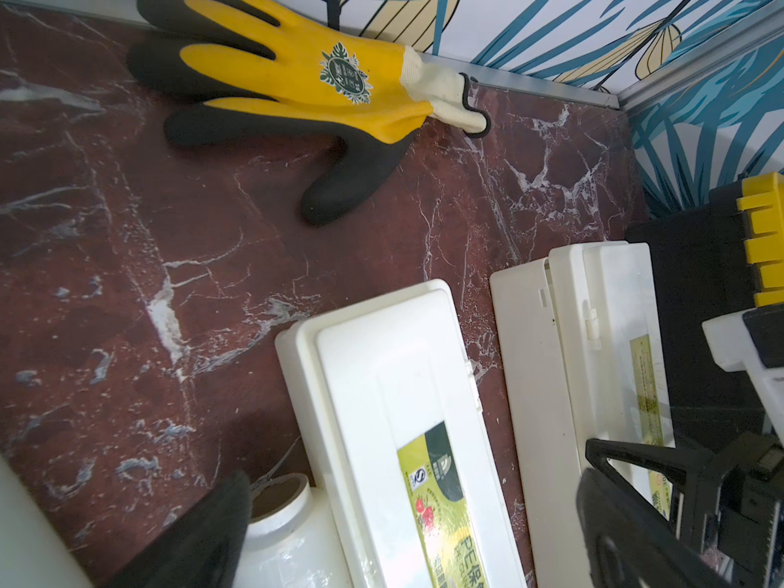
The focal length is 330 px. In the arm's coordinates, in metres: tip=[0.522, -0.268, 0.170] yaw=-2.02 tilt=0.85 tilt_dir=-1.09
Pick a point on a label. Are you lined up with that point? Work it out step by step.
Label: pixel (428, 464)
Spot straight below the gripper: (333, 442)
Error right in the image ≈ 0.045 m
Error up in the image ≈ -0.014 m
Image right, in the arm's axes = (cos(yaw), sin(yaw)) = (cos(-2.02), sin(-2.02)) = (-0.434, -0.901)
Image up, in the arm's axes = (-sin(yaw), cos(yaw)) = (0.901, -0.434)
Move = error right · image right + error up · image up = 0.045 · (-0.434, -0.901) + (-0.014) · (0.901, -0.434) = (-0.032, -0.034) m
New position = tip + move = (0.522, -0.268) + (-0.032, -0.034) = (0.490, -0.302) m
Length of the move = √((-0.032)² + (-0.034)²) = 0.047 m
Lined up (within 0.02 m)? 0.047 ≥ 0.02, so no
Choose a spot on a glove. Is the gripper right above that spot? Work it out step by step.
Glove: pixel (286, 77)
Spot straight below the gripper: (333, 442)
Error right in the image ≈ -0.019 m
Error up in the image ≈ 0.200 m
Image right, in the arm's axes = (cos(yaw), sin(yaw)) = (cos(-2.02), sin(-2.02)) = (-0.434, -0.901)
Image up, in the arm's axes = (-sin(yaw), cos(yaw)) = (0.901, -0.434)
Move = error right · image right + error up · image up = -0.019 · (-0.434, -0.901) + 0.200 · (0.901, -0.434) = (0.188, -0.070) m
New position = tip + move = (0.522, -0.268) + (0.188, -0.070) = (0.710, -0.338) m
Length of the move = √(0.188² + (-0.070)²) = 0.201 m
Lined up (within 0.02 m)? 0.201 ≥ 0.02, so no
